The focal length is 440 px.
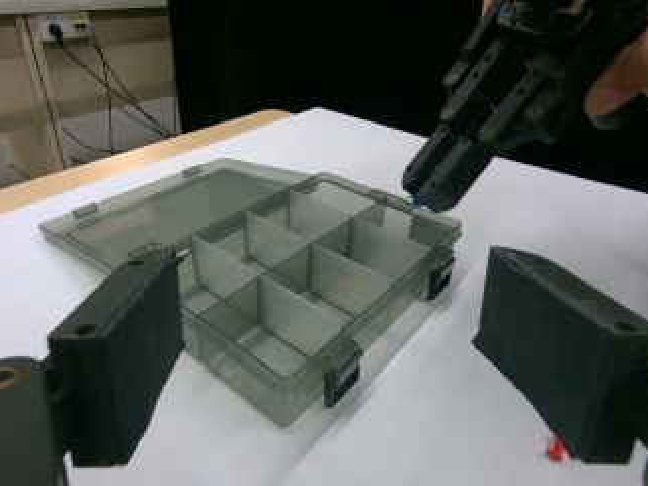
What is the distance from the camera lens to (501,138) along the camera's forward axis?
22.3cm

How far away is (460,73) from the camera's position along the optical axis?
24.3 cm

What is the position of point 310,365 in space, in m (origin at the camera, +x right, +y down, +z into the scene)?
(-0.007, 0.058, 0.208)

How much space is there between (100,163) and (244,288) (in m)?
0.372

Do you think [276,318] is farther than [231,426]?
Yes

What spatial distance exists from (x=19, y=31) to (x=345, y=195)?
1.486 m

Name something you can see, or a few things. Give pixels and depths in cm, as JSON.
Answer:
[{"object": "blue pushpin", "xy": [416, 203], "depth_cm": 24.9}]

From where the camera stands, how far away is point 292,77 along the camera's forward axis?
124.0 centimetres

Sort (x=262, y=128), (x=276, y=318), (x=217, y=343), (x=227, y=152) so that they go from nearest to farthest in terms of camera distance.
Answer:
(x=217, y=343) < (x=276, y=318) < (x=227, y=152) < (x=262, y=128)

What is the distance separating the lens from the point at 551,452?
0.225 m

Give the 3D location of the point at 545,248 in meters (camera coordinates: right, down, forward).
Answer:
(0.190, 0.004, 0.389)

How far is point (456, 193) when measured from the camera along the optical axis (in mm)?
237

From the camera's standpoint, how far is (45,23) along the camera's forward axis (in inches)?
52.92

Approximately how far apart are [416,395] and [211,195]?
0.903ft

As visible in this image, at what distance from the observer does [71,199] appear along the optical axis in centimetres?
39.9

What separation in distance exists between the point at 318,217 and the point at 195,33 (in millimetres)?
1253

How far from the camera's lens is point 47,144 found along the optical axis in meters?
1.572

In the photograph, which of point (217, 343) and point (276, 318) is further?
point (276, 318)
